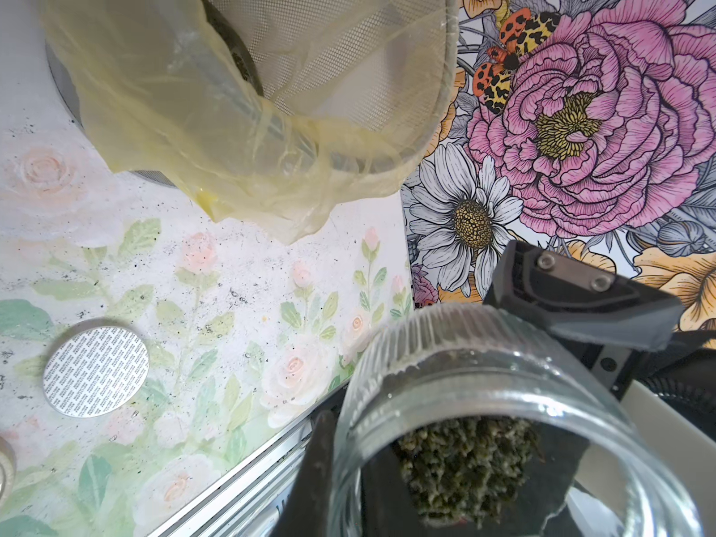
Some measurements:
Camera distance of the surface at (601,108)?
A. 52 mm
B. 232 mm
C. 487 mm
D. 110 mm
C.
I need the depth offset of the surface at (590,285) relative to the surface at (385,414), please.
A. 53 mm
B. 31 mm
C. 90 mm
A.
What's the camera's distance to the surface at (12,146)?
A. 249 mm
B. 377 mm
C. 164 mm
A.
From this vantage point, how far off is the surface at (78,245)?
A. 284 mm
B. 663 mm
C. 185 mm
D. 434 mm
A.
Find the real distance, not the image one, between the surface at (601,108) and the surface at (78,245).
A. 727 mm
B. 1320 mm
A.
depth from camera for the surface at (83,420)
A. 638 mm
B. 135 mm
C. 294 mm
C.
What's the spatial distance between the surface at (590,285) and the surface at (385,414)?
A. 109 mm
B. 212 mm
A.
